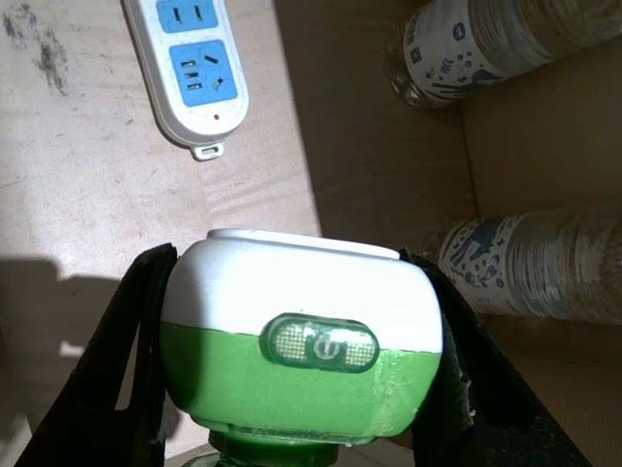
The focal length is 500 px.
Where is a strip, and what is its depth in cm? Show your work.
Pixel: (193, 69)
Edges: (146, 85), (239, 60)
Span in pixels = √((239 − 146)² + (85 − 60)²) = 96 px
Physical span ≈ 5.6 cm
Distance from the camera = focal length × physical span ÷ span in pixels = 500 × 5.6 ÷ 96 = 29.2 cm
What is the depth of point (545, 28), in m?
0.269
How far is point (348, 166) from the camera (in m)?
0.357
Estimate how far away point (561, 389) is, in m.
0.299
